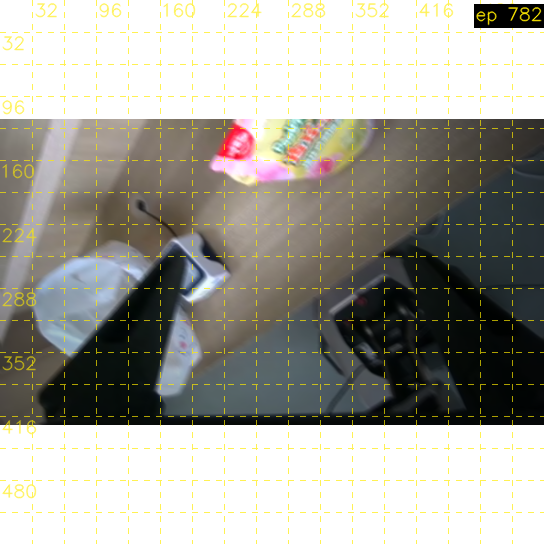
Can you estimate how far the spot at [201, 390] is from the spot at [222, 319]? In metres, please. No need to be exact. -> That's roughly 1.43 meters.
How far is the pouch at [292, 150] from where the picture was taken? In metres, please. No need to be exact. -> Roughly 0.30 meters from the viewpoint.
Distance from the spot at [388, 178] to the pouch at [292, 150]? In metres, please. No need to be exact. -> approx 0.17 meters
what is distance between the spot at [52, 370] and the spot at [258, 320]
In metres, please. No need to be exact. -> About 0.72 meters.
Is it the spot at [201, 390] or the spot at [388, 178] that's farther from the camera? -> The spot at [201, 390] is further.
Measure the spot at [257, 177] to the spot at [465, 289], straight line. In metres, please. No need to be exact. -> Around 0.26 meters.
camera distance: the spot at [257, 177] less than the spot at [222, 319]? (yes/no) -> yes
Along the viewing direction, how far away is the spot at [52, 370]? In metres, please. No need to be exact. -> That's 0.83 meters.
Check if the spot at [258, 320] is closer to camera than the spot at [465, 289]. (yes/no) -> no
